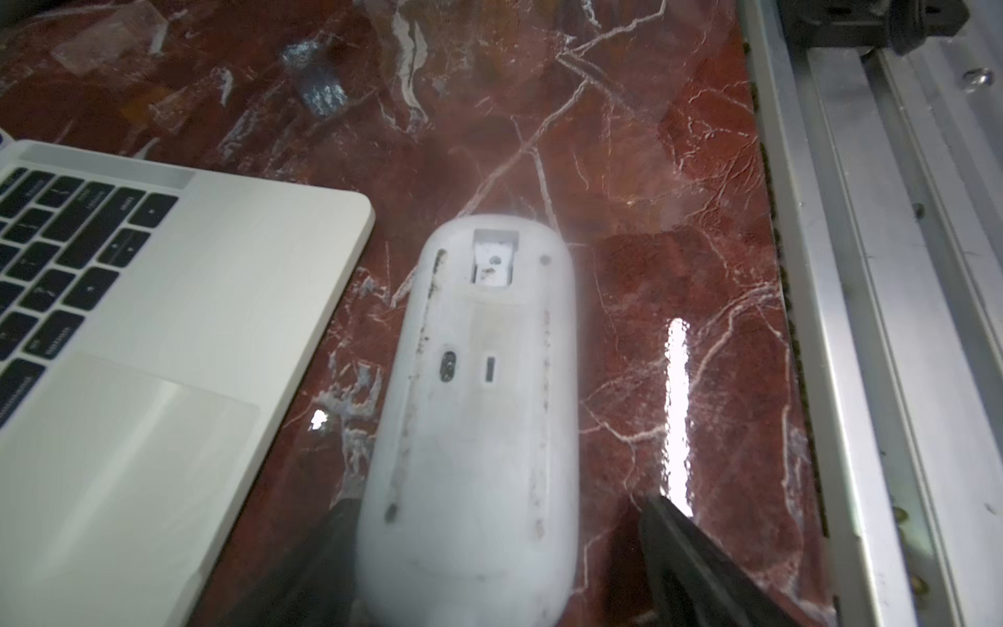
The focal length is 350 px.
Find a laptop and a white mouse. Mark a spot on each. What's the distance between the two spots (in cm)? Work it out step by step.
Laptop: pixel (175, 275), depth ≈ 13.9 cm
White mouse: pixel (468, 519), depth ≈ 7.8 cm
Difference in the image plane ≈ 13.4 cm
Depth difference = 13.9 - 7.8 = 6.1 cm
Total distance = √(difference in the image plane² + depth difference²) = √(13.4² + 6.1²) = 14.7 cm
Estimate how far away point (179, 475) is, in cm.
10.6
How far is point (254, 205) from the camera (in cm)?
15.0
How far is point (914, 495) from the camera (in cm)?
9.6
